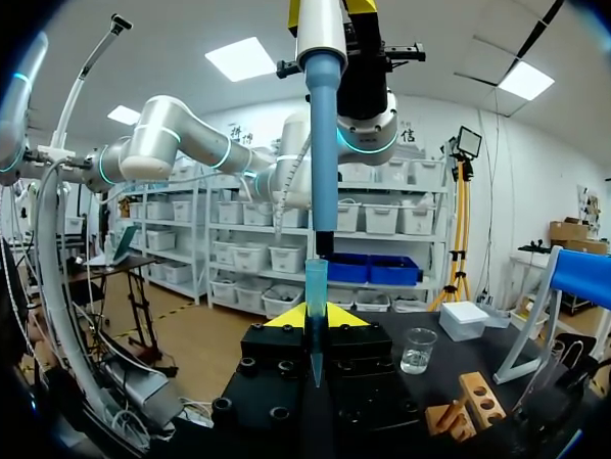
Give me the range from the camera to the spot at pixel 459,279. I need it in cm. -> 156.5 centimeters
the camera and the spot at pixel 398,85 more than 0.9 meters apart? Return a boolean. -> true
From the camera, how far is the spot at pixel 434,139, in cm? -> 199.4 centimeters
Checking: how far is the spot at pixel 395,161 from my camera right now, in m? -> 1.657 meters
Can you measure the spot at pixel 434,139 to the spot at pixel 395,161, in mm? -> 902 millimeters
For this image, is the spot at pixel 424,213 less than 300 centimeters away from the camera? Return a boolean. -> true
